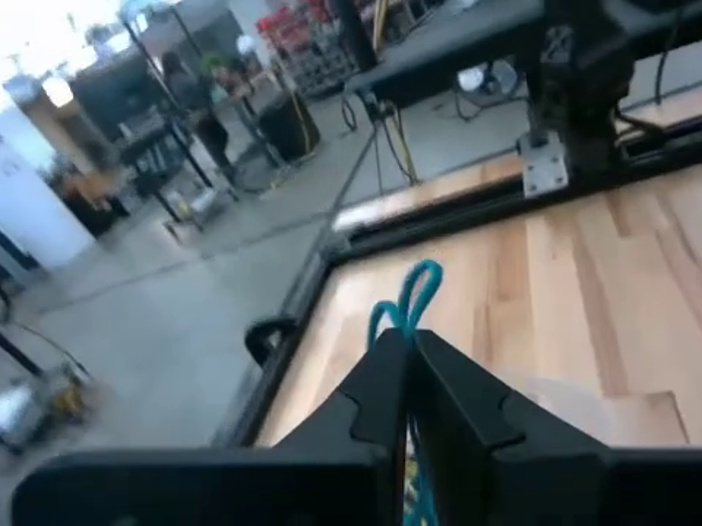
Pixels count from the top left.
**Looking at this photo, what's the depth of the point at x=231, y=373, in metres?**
2.230 m

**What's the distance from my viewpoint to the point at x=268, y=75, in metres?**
4.064 m

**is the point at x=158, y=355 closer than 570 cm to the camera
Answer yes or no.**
yes

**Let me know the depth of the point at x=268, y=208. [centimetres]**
388.0 cm

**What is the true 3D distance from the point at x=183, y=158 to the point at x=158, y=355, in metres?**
2.081 m

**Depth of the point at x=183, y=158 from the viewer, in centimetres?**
418.4 cm

